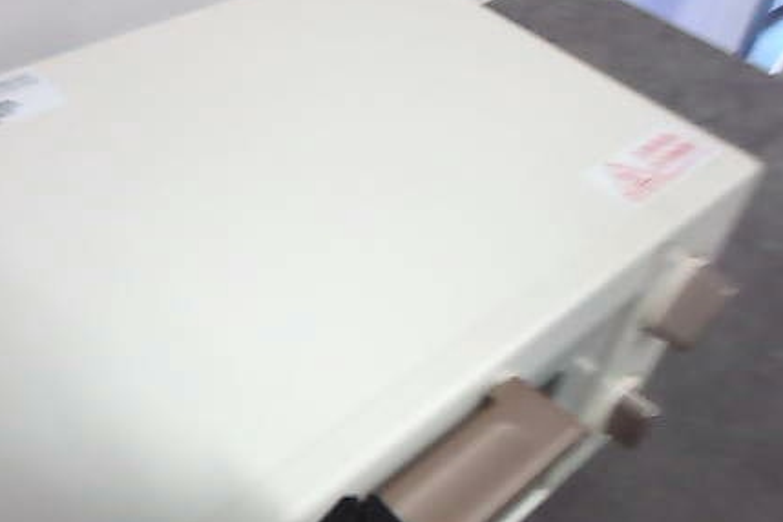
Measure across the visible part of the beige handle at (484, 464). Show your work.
Physical span: about 2.5 cm
Opposite edges: (453, 430), (515, 499)
Apparent span = sqrt((515 - 453)^2 + (499 - 430)^2) = 93 px
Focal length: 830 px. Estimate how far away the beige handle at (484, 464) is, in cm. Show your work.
Depth = focal length * physical span / apparent span = 830 * 2.5 / 93 = 22.3 cm
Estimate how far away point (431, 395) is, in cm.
22.3
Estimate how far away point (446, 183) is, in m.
0.284
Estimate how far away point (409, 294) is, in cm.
24.7
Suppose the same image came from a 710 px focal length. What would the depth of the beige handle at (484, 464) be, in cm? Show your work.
Depth = focal length * physical span / apparent span = 710 * 2.5 / 93 = 19.1 cm
